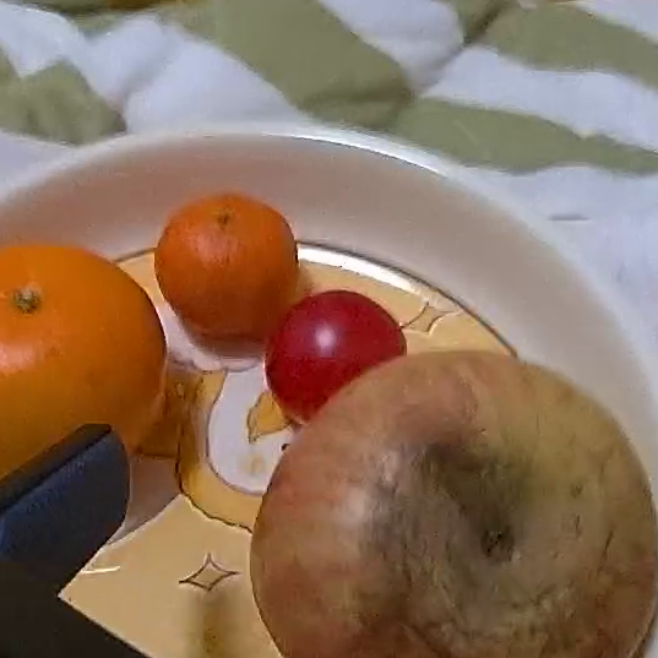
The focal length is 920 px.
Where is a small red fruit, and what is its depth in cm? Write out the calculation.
Position in the image: (333, 341)
Edge pixels: (267, 385), (381, 306)
Apparent span = sqrt((381 - 267)^2 + (385 - 306)^2) = 139 px
Physical span ≈ 3.2 cm
Depth = focal length * physical span / apparent span = 920 * 3.2 / 139 = 21.2 cm
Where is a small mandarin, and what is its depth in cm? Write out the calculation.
Position in the image: (229, 261)
Edge pixels: (185, 328), (268, 204)
Apparent span = sqrt((268 - 185)^2 + (328 - 204)^2) = 149 px
Physical span ≈ 3.7 cm
Depth = focal length * physical span / apparent span = 920 * 3.7 / 149 = 22.8 cm
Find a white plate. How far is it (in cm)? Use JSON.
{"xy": [278, 163], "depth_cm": 24.2}
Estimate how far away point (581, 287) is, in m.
0.213
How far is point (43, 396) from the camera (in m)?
0.173
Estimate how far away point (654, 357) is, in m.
0.198
